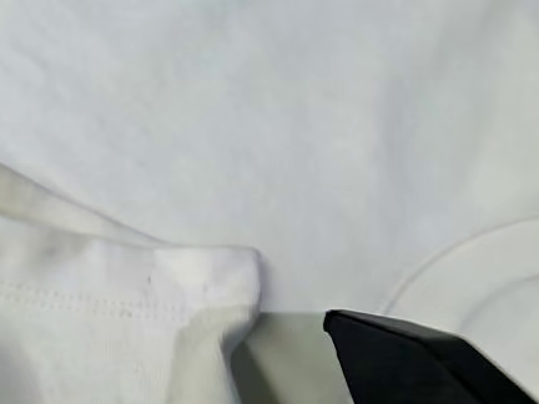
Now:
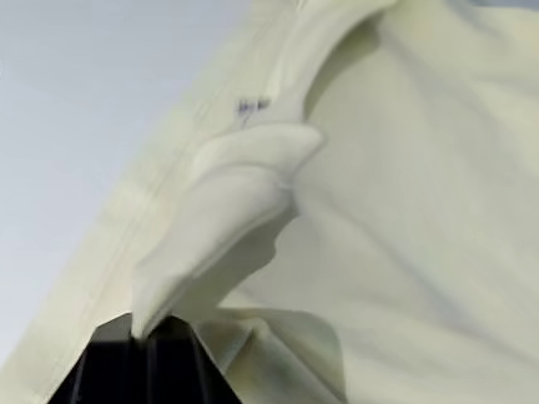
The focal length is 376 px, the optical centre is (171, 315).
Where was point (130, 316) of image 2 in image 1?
moved
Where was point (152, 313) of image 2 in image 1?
moved
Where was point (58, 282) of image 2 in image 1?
out of view
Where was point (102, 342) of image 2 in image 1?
on the gripper
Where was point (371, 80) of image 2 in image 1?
out of view
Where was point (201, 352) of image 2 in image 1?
on the gripper
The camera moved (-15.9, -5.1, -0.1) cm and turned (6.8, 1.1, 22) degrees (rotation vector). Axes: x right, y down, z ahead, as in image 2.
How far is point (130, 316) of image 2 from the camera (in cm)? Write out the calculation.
In image 1: it moved, so can't triangulate
Estimated depth: about 8.5 cm
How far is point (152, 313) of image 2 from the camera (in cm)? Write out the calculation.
In image 1: it moved, so can't triangulate
Estimated depth: about 8.5 cm
